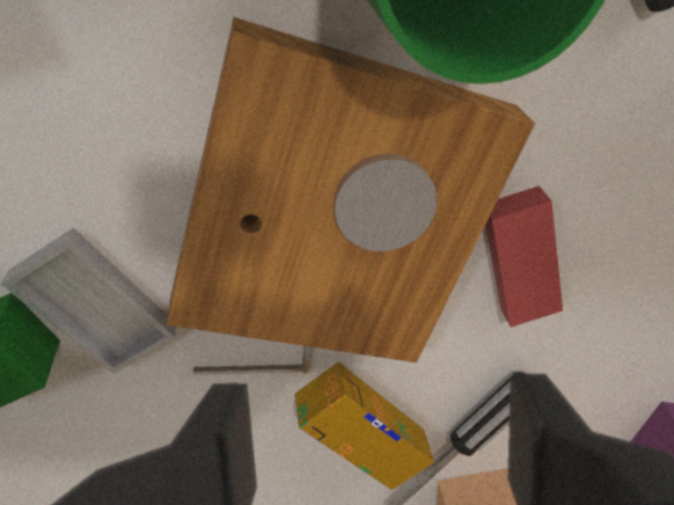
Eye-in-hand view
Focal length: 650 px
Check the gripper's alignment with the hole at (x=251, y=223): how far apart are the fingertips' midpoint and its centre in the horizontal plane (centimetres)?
6.4
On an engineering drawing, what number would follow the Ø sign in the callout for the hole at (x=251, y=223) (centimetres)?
1.1
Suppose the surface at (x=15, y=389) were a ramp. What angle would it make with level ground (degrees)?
0
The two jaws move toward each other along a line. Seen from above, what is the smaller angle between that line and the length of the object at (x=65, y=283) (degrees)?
62
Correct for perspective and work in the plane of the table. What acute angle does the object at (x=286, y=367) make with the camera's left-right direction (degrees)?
6
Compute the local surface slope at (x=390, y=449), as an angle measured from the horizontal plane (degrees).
0
